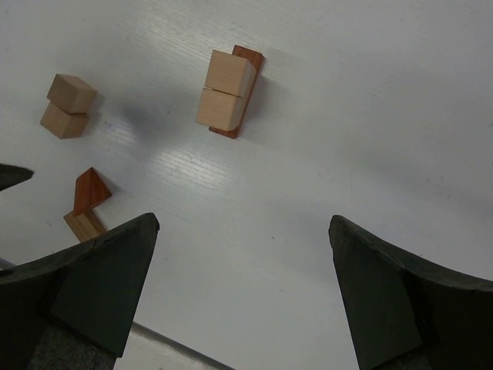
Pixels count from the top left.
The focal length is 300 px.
If a robot mixed up left and right and fetched what it thought was the left one of the tan wood block at (229, 73) and the tan cube at (71, 94) in this image, which would it bring, the tan wood block at (229, 73) or the tan cube at (71, 94)?
=> the tan wood block
If a card slides sideways across the lens and the tan cube at (71, 94) is still visible after the tan wood block at (229, 73) is hidden, which side did the card come from, right or left?
=> right
